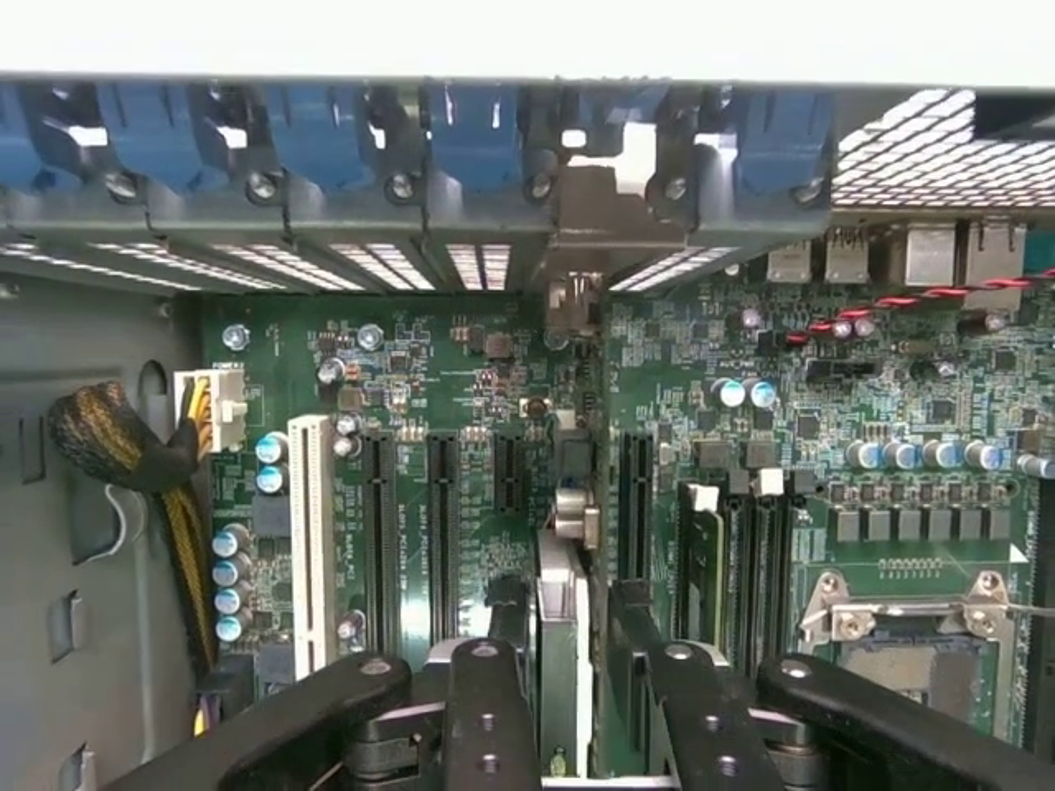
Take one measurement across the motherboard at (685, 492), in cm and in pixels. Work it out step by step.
Real size ≈ 27.4 cm
Endpoints: (213, 462), (1036, 515)
Size in pixels = sqrt((1036 - 213)^2 + (515 - 462)^2) = 825 px
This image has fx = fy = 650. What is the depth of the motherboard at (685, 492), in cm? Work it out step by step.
Depth = focal length * real size / size in pixels = 650 * 27.4 / 825 = 21.6 cm
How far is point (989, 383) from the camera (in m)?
0.21
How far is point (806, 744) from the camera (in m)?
0.09
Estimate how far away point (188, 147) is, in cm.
8.3
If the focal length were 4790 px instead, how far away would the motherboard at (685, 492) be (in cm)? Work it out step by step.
Depth = focal length * real size / size in pixels = 4790 * 27.4 / 825 = 159.1 cm
